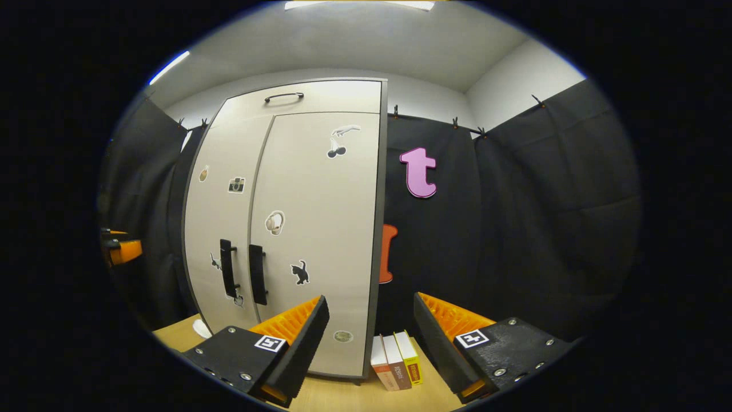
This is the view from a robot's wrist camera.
farther from viewpoint the spot at pixel (x=424, y=132) vs the spot at pixel (x=264, y=274):
spot at pixel (x=424, y=132)
Euclidean distance the spot at pixel (x=448, y=154) to the spot at pixel (x=424, y=132) (meters):
0.203
measured depth of the spot at pixel (x=448, y=154) (meters):
0.953
the spot at pixel (x=264, y=274)–the spot at pixel (x=313, y=232) distance (meters):
0.143
nearer item, the spot at pixel (x=313, y=232) vs the spot at pixel (x=414, y=345):
spot at pixel (x=313, y=232)
the spot at pixel (x=323, y=84) camera range (meters):
0.382
